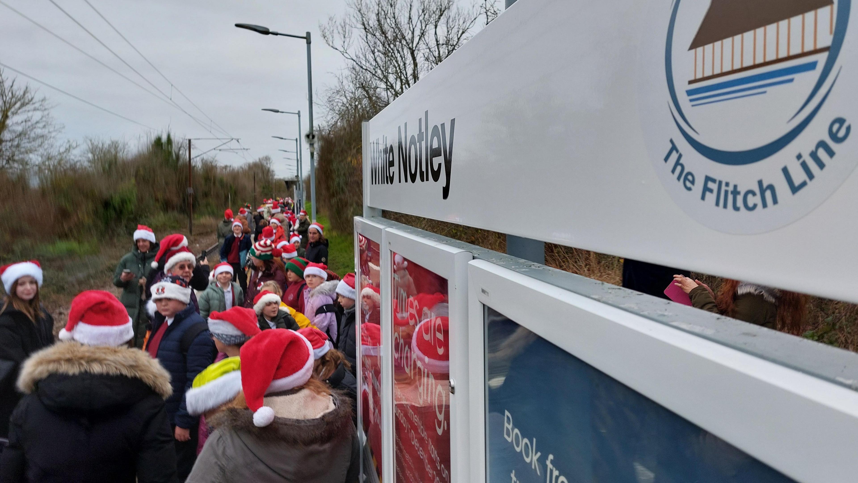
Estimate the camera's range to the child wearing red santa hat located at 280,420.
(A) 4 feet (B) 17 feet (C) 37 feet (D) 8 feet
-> D
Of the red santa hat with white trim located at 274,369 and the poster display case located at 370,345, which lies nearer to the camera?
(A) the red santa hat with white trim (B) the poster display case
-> A
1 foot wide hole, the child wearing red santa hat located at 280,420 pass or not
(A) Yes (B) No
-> B
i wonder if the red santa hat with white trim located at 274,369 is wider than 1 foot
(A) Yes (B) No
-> B
